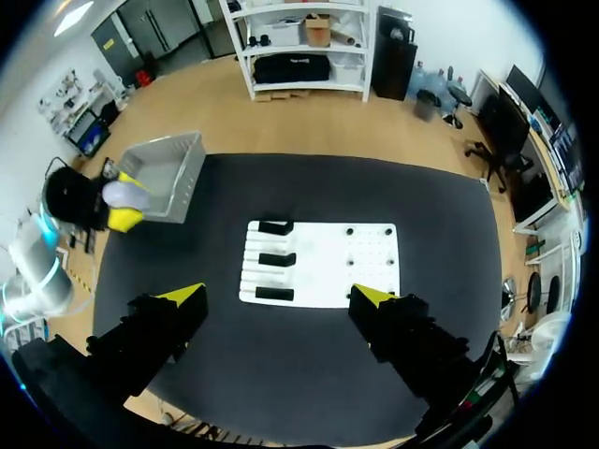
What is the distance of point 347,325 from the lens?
30.4 centimetres

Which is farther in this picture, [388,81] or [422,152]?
[388,81]

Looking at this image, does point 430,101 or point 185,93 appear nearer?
point 430,101

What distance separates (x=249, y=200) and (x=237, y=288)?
18.8 cm

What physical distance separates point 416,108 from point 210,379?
2351 millimetres

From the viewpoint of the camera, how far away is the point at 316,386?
0.261 meters

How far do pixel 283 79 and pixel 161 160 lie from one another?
1.636 meters

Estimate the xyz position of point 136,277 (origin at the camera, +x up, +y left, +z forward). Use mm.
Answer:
(-152, 384, 384)

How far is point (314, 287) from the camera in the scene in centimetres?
33.4

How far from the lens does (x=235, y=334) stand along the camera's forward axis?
1.048 ft

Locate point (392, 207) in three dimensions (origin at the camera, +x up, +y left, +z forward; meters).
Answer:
(0.024, -0.226, 0.379)

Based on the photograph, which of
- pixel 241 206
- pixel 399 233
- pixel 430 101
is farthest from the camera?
pixel 430 101

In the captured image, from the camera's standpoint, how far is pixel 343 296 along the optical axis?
32.1 centimetres

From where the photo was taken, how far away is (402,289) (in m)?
0.311

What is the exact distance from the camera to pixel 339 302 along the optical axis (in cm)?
31.8

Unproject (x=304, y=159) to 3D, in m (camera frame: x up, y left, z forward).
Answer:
(0.139, -0.044, 0.454)

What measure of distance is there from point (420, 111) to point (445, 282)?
1.885 metres

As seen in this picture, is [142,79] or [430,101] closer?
[430,101]

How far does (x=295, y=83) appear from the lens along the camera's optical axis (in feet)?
5.269

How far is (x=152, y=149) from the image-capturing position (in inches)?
19.28

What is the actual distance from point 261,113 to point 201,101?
959 millimetres

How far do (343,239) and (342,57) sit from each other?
1.965 m

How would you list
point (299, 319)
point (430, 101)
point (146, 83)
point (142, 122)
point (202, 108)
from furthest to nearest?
point (146, 83) → point (142, 122) → point (202, 108) → point (430, 101) → point (299, 319)
